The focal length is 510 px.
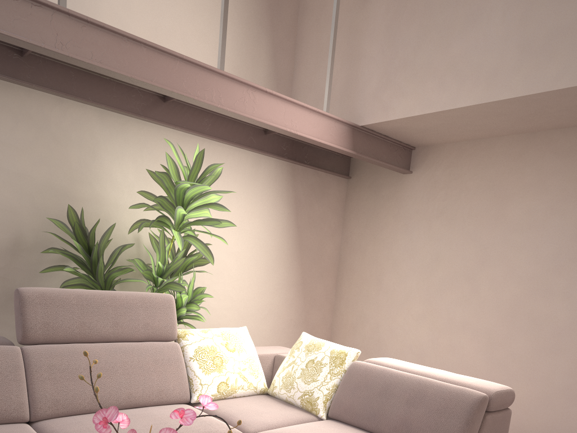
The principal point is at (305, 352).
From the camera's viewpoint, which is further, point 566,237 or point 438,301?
point 438,301

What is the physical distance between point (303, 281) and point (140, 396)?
7.91 feet

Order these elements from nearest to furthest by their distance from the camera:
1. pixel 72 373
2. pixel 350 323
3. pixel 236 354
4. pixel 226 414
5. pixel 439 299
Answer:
pixel 72 373
pixel 226 414
pixel 236 354
pixel 439 299
pixel 350 323

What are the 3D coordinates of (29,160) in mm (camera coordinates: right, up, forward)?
(-1633, 1132, 3013)

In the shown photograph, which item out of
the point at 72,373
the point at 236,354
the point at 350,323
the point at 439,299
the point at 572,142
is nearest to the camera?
the point at 72,373

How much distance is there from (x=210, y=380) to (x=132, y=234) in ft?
4.52

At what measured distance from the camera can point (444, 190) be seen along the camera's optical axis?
159 inches

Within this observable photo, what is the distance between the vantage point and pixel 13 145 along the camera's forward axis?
2946mm

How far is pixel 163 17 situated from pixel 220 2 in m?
0.51

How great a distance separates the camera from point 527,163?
355 centimetres

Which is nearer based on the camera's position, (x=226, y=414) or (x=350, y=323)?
(x=226, y=414)

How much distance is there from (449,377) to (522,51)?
6.32ft

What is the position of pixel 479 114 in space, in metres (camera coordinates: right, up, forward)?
(1.11, 1.52, 3.27)

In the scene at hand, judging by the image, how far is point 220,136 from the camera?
380 cm

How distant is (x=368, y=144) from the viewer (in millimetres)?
3890

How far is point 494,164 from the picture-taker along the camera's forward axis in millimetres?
3730

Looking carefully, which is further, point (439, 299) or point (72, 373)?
point (439, 299)

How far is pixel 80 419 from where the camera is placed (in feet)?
7.49

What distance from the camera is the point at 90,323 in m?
2.49

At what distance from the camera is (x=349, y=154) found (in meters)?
3.79

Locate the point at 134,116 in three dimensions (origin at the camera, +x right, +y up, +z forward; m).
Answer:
(-1.12, 1.54, 3.34)

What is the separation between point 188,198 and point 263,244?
51.6 inches

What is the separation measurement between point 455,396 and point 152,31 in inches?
123
